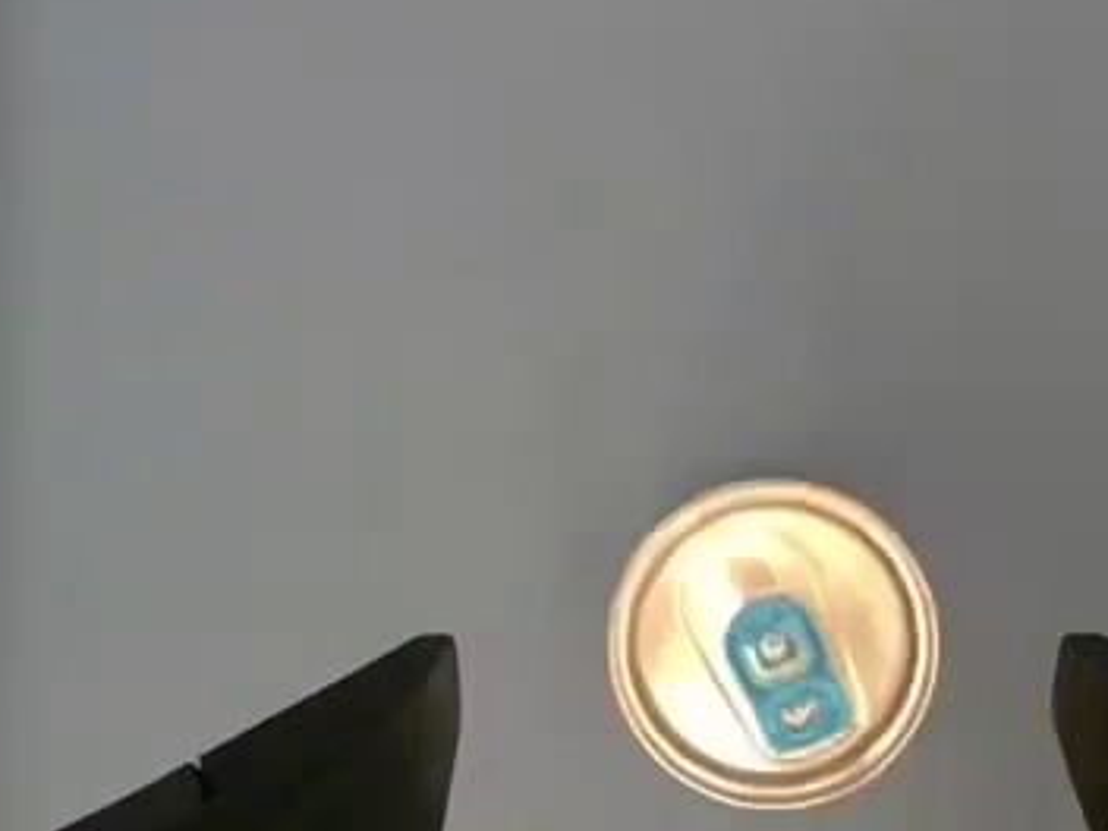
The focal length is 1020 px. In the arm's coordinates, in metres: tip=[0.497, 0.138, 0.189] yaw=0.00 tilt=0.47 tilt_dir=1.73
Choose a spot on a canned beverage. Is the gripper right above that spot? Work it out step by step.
Canned beverage: pixel (775, 646)
Going straight down, the gripper lands at: (756, 661)
Gap right in the picture ≈ 0.003 m
Gap up in the picture ≈ 0.002 m
Picture right, in the arm's axes = (cos(yaw), sin(yaw)) = (cos(0.00), sin(0.00)) = (1.000, 0.000)
Picture up, in the arm's axes = (-sin(yaw), cos(yaw)) = (0.000, 1.000)
Move = gap right × picture right + gap up × picture up = 0.003 × (1.000, 0.000) + 0.002 × (0.000, 1.000) = (0.003, 0.002) m
Target = tip + move = (0.497, 0.138) + (0.003, 0.002) = (0.500, 0.140) m
Distance to move = √(0.003² + 0.002²) = 0.004 m
Lined up (within 0.02 m)? 0.004 < 0.02, so yes
